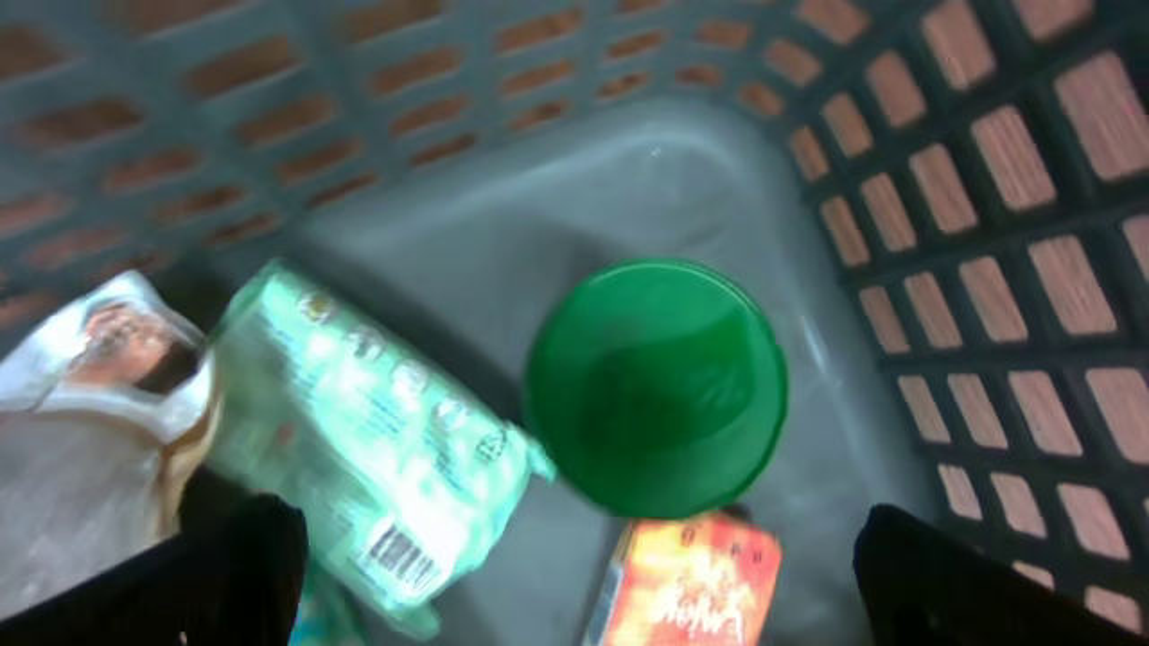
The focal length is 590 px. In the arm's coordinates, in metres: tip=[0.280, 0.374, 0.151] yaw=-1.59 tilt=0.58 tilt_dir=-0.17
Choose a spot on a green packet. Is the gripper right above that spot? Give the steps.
Green packet: pixel (386, 449)
Where the gripper would land: (554, 485)
Error right in the image ~ -0.052 m
Error up in the image ~ 0.003 m
Image right, in the arm's axes = (cos(yaw), sin(yaw)) = (cos(-1.59), sin(-1.59)) = (-0.019, -1.000)
Image up, in the arm's axes = (-sin(yaw), cos(yaw)) = (1.000, -0.019)
Move = error right * image right + error up * image up = -0.052 * (-0.019, -1.000) + 0.003 * (1.000, -0.019) = (0.004, 0.052) m
New position = tip + move = (0.280, 0.374) + (0.004, 0.052) = (0.284, 0.426) m
Length of the move = sqrt(0.004**2 + 0.052**2) = 0.052 m
Lined up (within 0.02 m)? 0.052 >= 0.02, so no
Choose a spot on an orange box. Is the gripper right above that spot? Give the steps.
Orange box: pixel (692, 576)
Where the gripper would land: (554, 485)
Error right in the image ~ 0.051 m
Error up in the image ~ -0.039 m
Image right, in the arm's axes = (cos(yaw), sin(yaw)) = (cos(-1.59), sin(-1.59)) = (-0.019, -1.000)
Image up, in the arm's axes = (-sin(yaw), cos(yaw)) = (1.000, -0.019)
Move = error right * image right + error up * image up = 0.051 * (-0.019, -1.000) + (-0.039) * (1.000, -0.019) = (-0.040, -0.050) m
New position = tip + move = (0.280, 0.374) + (-0.040, -0.050) = (0.240, 0.324) m
Length of the move = sqrt((-0.040)**2 + (-0.050)**2) = 0.064 m
Lined up (within 0.02 m)? 0.064 >= 0.02, so no
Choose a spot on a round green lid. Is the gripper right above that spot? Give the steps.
Round green lid: pixel (656, 388)
Where the gripper would land: (554, 485)
Error right in the image ~ 0.025 m
Error up in the image ~ 0.023 m
Image right, in the arm's axes = (cos(yaw), sin(yaw)) = (cos(-1.59), sin(-1.59)) = (-0.019, -1.000)
Image up, in the arm's axes = (-sin(yaw), cos(yaw)) = (1.000, -0.019)
Move = error right * image right + error up * image up = 0.025 * (-0.019, -1.000) + 0.023 * (1.000, -0.019) = (0.023, -0.025) m
New position = tip + move = (0.280, 0.374) + (0.023, -0.025) = (0.303, 0.349) m
Length of the move = sqrt(0.023**2 + (-0.025)**2) = 0.034 m
Lined up (within 0.02 m)? 0.034 >= 0.02, so no
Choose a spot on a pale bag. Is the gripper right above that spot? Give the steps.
Pale bag: pixel (99, 388)
Where the gripper would land: (554, 485)
Error right in the image ~ -0.124 m
Error up in the image ~ 0.023 m
Image right, in the arm's axes = (cos(yaw), sin(yaw)) = (cos(-1.59), sin(-1.59)) = (-0.019, -1.000)
Image up, in the arm's axes = (-sin(yaw), cos(yaw)) = (1.000, -0.019)
Move = error right * image right + error up * image up = -0.124 * (-0.019, -1.000) + 0.023 * (1.000, -0.019) = (0.025, 0.124) m
New position = tip + move = (0.280, 0.374) + (0.025, 0.124) = (0.305, 0.498) m
Length of the move = sqrt(0.025**2 + 0.124**2) = 0.126 m
Lined up (within 0.02 m)? 0.126 >= 0.02, so no
